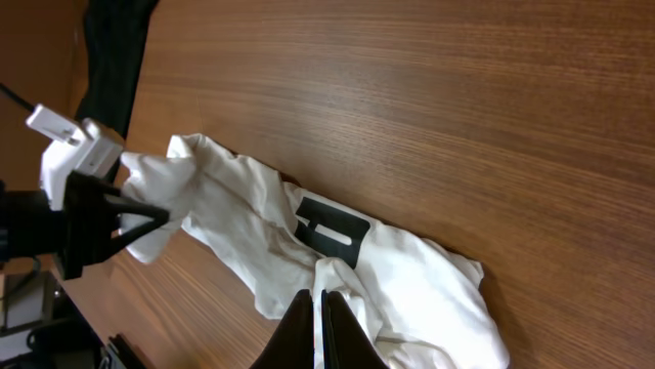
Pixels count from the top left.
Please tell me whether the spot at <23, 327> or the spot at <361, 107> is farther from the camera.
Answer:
spot at <23, 327>
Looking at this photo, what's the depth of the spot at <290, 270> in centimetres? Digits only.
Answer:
33.2
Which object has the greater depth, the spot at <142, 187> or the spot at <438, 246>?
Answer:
spot at <142, 187>
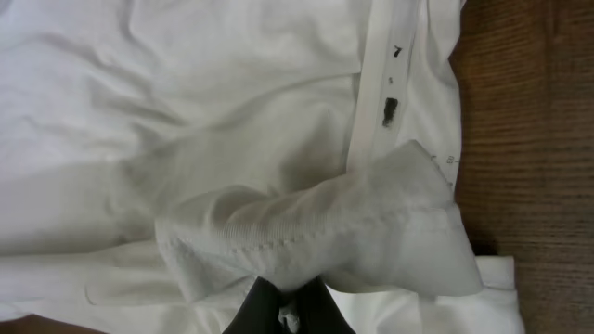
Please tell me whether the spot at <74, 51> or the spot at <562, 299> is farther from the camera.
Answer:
spot at <74, 51>
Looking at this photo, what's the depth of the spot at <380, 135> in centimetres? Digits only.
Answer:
14.4
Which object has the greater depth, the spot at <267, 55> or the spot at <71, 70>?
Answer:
spot at <71, 70>
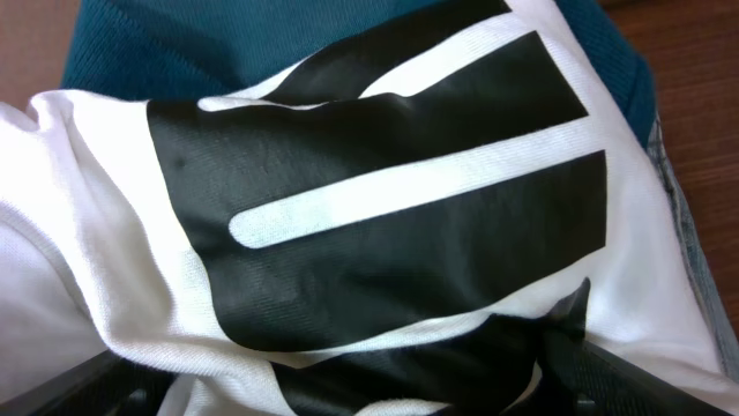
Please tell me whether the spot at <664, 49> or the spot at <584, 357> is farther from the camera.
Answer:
spot at <664, 49>
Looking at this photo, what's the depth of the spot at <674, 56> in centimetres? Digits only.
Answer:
22.4
